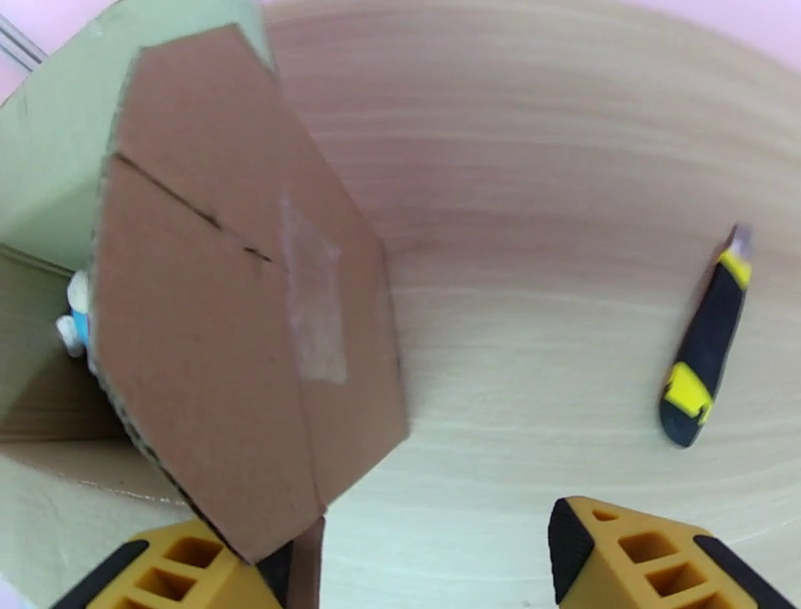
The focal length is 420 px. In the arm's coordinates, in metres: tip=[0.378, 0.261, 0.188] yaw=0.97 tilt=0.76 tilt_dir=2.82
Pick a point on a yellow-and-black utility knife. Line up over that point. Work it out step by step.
Yellow-and-black utility knife: pixel (694, 379)
Where the gripper would land: (487, 455)
Offset right in the picture ≈ 0.141 m
Offset up in the picture ≈ 0.037 m
Picture right, in the arm's axes = (cos(yaw), sin(yaw)) = (cos(0.97), sin(0.97)) = (0.565, 0.825)
Picture up, in the arm's axes = (-sin(yaw), cos(yaw)) = (-0.825, 0.565)
Move = offset right * picture right + offset up * picture up = 0.141 * (0.565, 0.825) + 0.037 * (-0.825, 0.565) = (0.049, 0.137) m
New position = tip + move = (0.378, 0.261) + (0.049, 0.137) = (0.427, 0.398) m
Length of the move = sqrt(0.049^2 + 0.137^2) = 0.145 m
Already lined up (within 0.02 m)? 0.145 >= 0.02, so no
